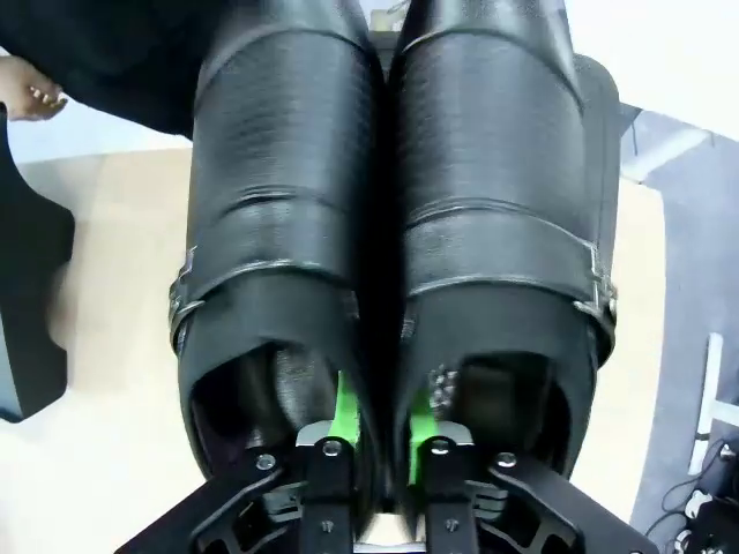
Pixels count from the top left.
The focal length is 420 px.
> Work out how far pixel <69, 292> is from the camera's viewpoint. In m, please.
0.304 m
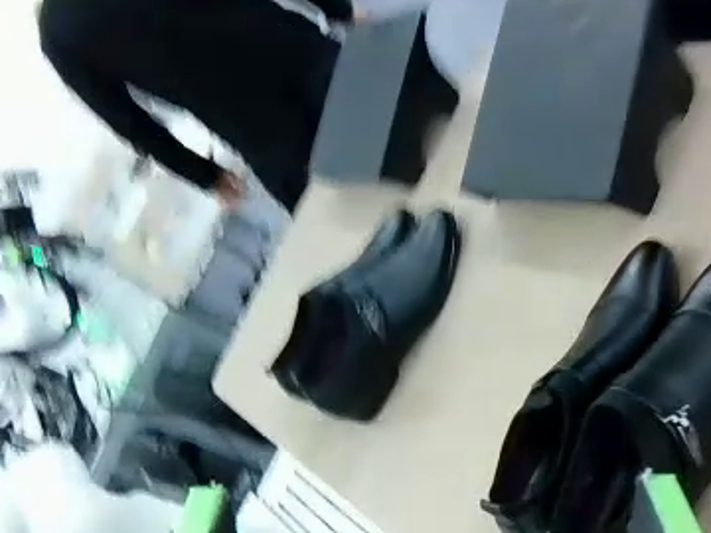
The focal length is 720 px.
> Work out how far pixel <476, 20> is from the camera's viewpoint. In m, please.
2.955 m
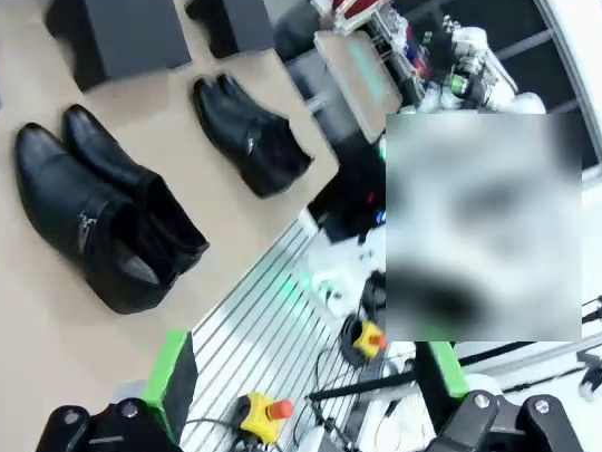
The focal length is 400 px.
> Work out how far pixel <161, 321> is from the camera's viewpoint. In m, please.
0.511 m
